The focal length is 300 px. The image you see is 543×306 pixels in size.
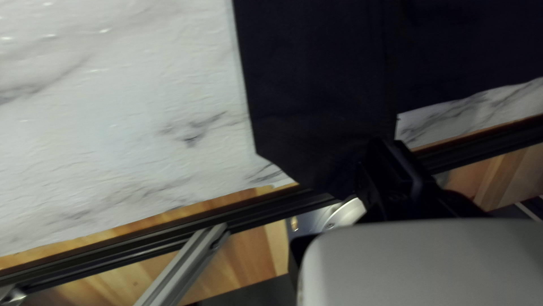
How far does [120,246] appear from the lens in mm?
276

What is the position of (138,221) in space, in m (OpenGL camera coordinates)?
(-0.112, -0.060, -0.269)

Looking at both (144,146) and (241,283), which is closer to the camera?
(144,146)

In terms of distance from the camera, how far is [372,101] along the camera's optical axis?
0.212 metres

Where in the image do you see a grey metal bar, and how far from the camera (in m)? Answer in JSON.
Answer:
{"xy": [187, 266], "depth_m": 0.245}

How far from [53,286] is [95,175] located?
0.435 ft

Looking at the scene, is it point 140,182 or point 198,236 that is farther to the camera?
point 198,236

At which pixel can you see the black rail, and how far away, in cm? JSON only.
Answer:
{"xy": [255, 212], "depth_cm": 27.8}

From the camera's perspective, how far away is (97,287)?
31.9 centimetres

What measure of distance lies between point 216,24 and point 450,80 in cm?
19.0

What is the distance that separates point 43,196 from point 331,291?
241mm

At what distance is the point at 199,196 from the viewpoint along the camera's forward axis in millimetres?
263

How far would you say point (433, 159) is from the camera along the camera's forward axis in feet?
0.978

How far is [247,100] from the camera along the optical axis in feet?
0.699

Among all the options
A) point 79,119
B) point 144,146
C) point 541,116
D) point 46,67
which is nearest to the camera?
point 46,67

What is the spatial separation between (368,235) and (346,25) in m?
0.155

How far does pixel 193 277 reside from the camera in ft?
0.820

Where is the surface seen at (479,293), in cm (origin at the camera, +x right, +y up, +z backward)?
(4.5, -2.9, -6.2)

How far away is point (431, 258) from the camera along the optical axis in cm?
7.0
